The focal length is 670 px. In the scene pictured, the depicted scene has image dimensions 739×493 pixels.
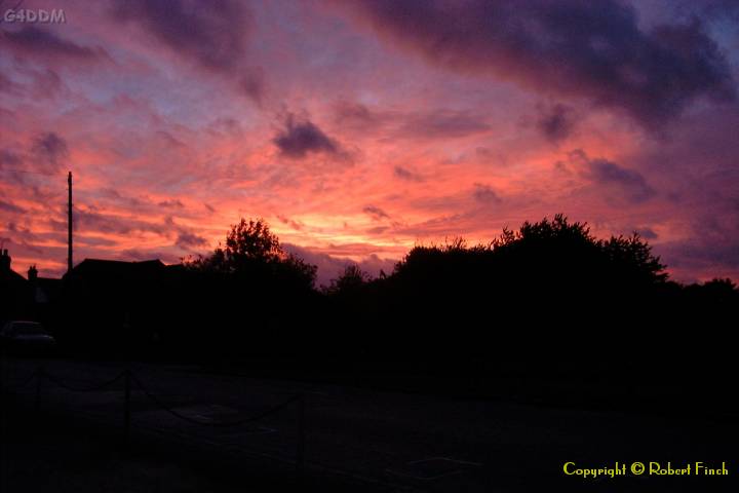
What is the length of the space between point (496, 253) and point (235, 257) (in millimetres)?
33550

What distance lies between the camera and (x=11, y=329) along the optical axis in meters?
38.4

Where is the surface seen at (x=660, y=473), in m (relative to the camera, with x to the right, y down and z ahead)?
(3.99, 3.12, 9.23)

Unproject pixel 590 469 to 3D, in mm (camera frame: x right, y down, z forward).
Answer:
(3103, 3132, 9445)

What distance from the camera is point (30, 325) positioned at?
3928 cm

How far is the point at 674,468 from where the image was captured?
374 inches

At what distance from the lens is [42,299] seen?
75.8 metres

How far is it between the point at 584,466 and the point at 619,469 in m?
0.47

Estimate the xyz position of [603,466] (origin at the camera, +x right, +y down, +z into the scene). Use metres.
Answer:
(3.35, 3.16, 9.66)

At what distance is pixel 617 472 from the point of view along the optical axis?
30.5ft

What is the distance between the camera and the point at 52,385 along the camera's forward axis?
21625 millimetres

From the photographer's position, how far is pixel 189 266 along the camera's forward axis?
214 ft

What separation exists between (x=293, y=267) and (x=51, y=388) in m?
40.9

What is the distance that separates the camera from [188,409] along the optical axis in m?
16.2

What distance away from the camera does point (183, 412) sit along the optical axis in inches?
616

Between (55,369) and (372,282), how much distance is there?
59.8 feet
